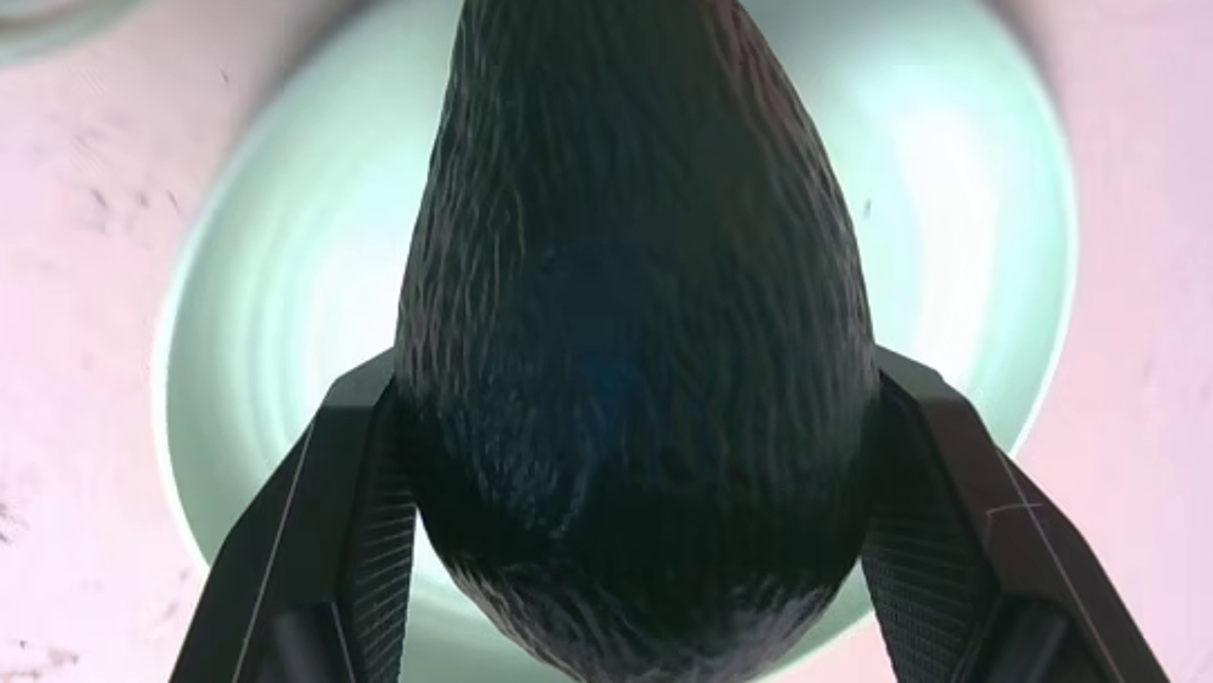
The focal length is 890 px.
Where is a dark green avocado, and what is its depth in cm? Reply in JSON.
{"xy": [625, 292], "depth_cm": 8.5}
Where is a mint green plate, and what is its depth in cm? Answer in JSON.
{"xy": [972, 182], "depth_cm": 17.8}
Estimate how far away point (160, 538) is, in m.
0.20
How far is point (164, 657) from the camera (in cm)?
21.2
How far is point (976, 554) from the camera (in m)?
0.08
